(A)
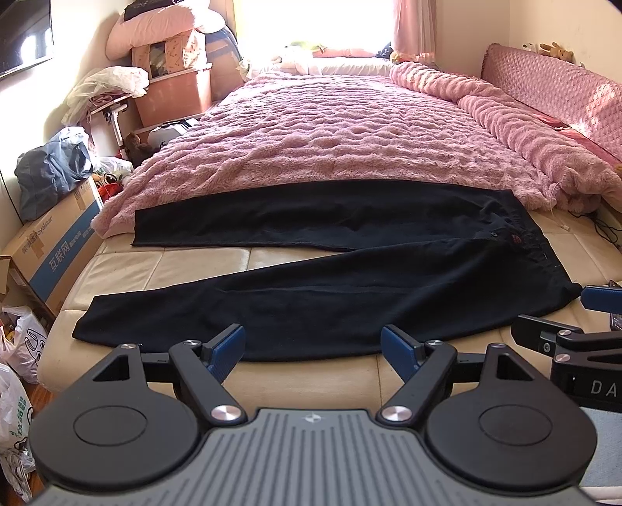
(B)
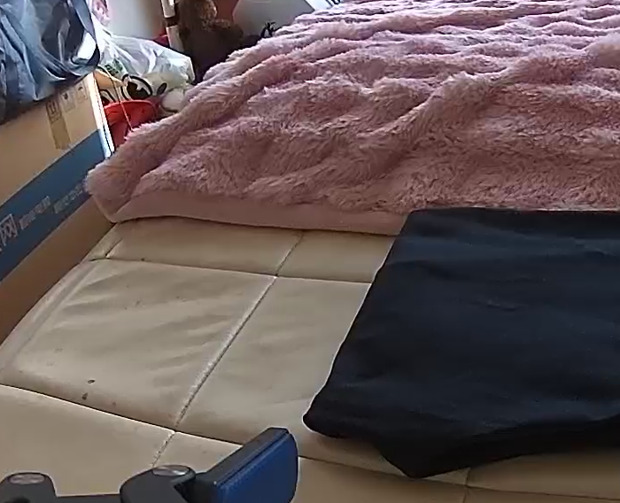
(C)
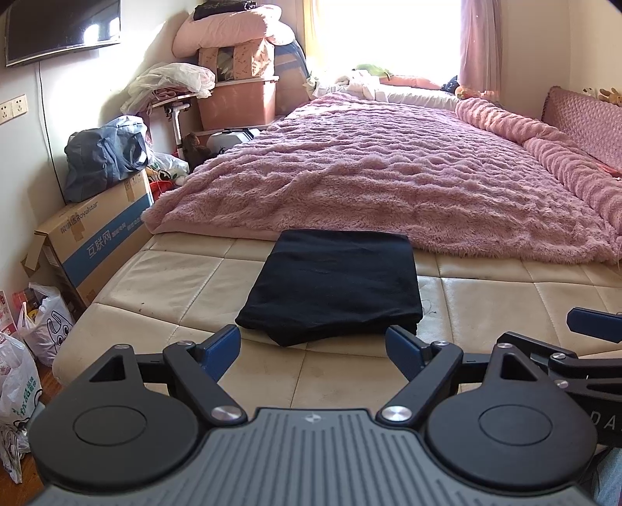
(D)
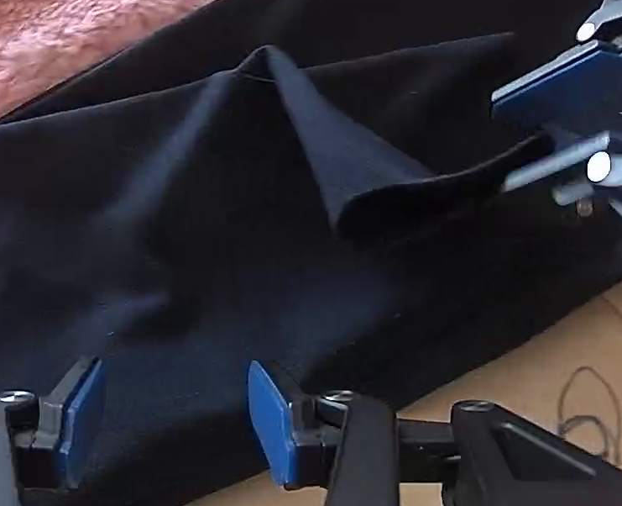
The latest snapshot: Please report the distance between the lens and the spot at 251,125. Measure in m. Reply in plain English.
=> Approximately 0.222 m.
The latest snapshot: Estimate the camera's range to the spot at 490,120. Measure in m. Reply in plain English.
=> I'd say 0.264 m.
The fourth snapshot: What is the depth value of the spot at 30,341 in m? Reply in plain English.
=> About 0.187 m.
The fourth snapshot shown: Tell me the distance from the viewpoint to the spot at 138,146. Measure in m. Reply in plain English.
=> Around 0.226 m.
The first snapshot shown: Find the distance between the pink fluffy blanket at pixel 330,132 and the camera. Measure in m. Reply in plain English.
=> The pink fluffy blanket at pixel 330,132 sits about 0.808 m away.
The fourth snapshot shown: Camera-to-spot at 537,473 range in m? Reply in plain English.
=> Approximately 0.089 m.
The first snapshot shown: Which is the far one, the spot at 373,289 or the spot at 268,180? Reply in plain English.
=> Probably the spot at 268,180.
